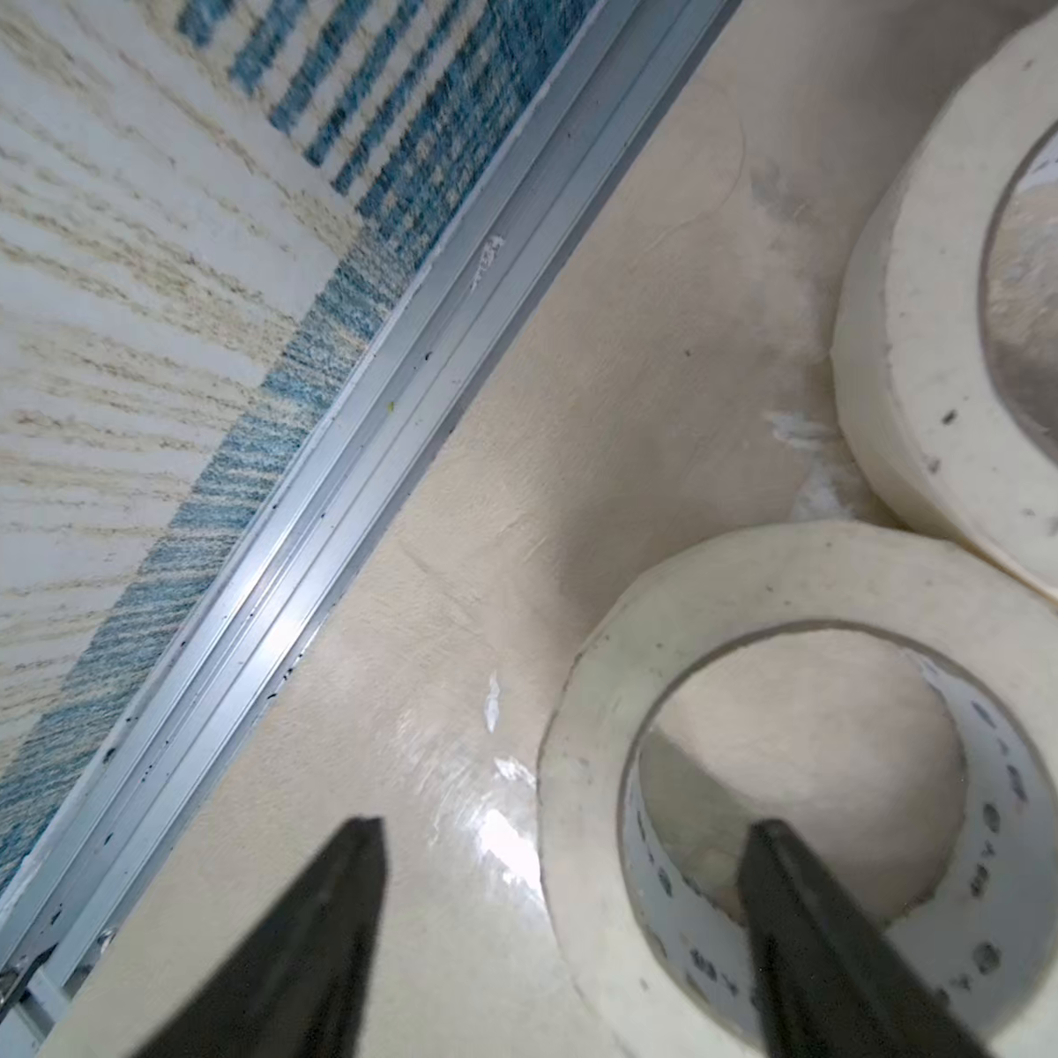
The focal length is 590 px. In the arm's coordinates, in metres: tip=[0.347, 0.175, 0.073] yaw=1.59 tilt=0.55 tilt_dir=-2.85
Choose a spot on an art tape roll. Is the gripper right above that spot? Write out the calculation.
Art tape roll: at (1039, 938)
Spot straight below the gripper: (595, 789)
Offset right in the picture ~ 0.080 m
Offset up in the picture ~ -0.021 m
Picture right, in the arm's axes = (cos(yaw), sin(yaw)) = (cos(1.59), sin(1.59)) = (-0.019, 1.000)
Picture up, in the arm's axes = (-sin(yaw), cos(yaw)) = (-1.000, -0.019)
Move = offset right * picture right + offset up * picture up = 0.080 * (-0.019, 1.000) + (-0.021) * (-1.000, -0.019) = (0.019, 0.080) m
New position = tip + move = (0.347, 0.175) + (0.019, 0.080) = (0.366, 0.255) m
Length of the move = sqrt(0.019**2 + 0.080**2) = 0.082 m
Lined up (within 0.02 m)? 0.082 >= 0.02, so no
